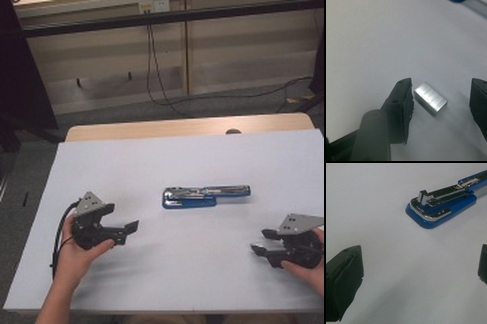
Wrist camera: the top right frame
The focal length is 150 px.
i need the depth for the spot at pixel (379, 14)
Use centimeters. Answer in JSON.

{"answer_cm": 18.0}

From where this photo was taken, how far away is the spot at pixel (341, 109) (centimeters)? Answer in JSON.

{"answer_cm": 12.1}

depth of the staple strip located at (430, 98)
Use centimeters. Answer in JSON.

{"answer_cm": 11.0}

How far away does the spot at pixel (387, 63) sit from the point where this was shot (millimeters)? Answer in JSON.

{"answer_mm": 139}

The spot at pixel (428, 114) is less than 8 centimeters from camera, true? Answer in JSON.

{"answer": false}

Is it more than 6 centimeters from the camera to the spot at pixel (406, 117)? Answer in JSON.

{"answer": true}

